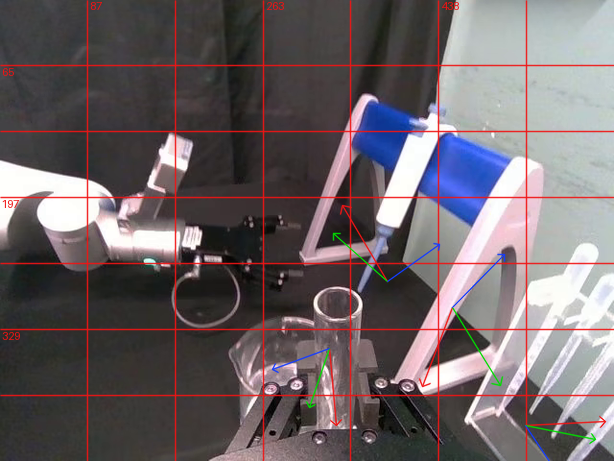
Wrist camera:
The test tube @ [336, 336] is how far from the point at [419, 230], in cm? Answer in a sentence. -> I get 97.8 centimeters.
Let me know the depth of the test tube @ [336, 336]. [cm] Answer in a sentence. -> The test tube @ [336, 336] sits about 13.1 centimeters away.
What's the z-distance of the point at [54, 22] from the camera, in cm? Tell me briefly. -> About 63.1 centimeters.
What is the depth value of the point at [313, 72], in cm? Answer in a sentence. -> Its depth is about 82.9 centimeters.
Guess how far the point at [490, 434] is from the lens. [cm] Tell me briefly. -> 39.3 centimeters.
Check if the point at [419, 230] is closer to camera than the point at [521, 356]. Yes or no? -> No
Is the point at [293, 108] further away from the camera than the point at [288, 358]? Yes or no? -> Yes
